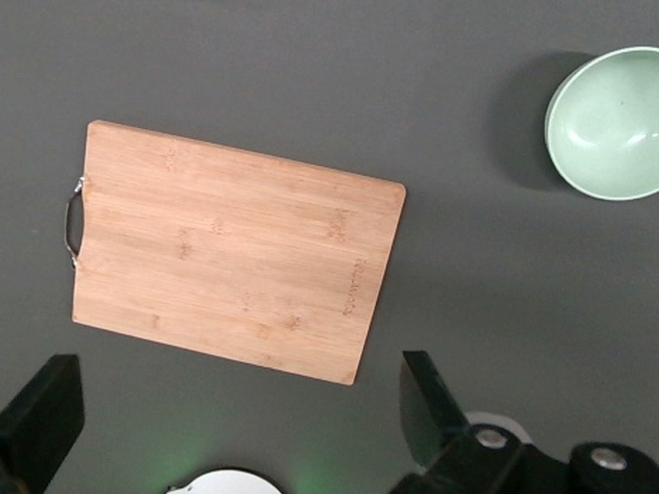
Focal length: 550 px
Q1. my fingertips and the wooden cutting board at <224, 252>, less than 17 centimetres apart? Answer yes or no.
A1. No.

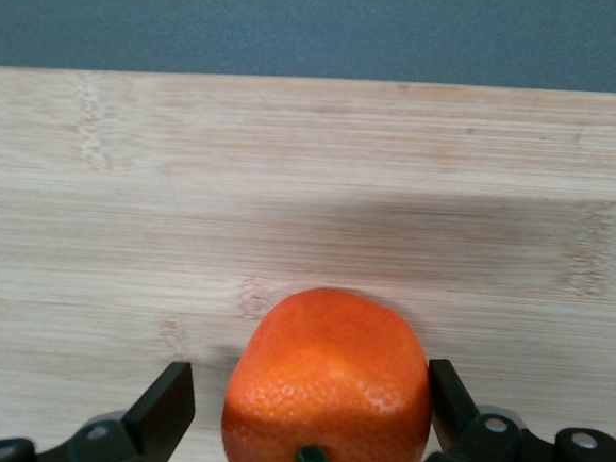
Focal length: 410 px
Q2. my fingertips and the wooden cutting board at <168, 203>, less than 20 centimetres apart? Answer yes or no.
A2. Yes.

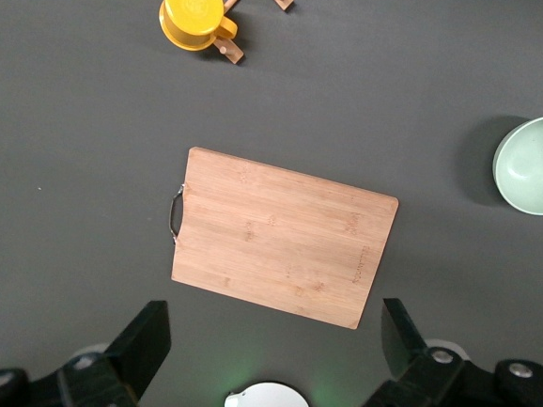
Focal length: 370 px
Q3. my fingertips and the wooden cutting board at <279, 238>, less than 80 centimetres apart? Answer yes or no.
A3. Yes.

